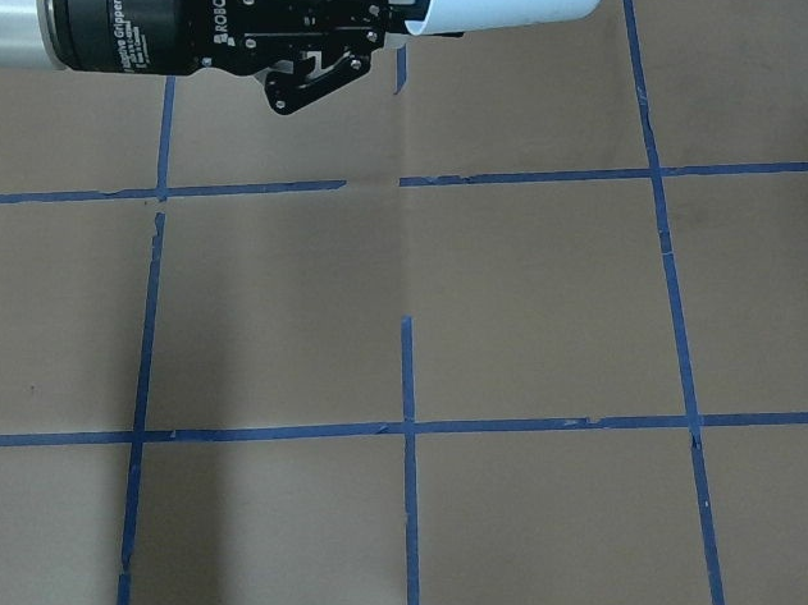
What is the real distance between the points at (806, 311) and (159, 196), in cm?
62.2
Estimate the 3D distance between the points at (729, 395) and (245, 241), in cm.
46.4
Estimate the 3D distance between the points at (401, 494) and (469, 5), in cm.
50.7
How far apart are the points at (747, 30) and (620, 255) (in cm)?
29.5
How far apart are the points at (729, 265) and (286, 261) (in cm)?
41.6
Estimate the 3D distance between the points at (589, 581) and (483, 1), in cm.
53.7
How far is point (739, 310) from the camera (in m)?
0.814
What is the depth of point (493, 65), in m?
0.939
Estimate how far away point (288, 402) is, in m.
0.799
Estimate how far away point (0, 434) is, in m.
0.801
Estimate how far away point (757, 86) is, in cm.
90.4
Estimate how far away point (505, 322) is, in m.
0.823
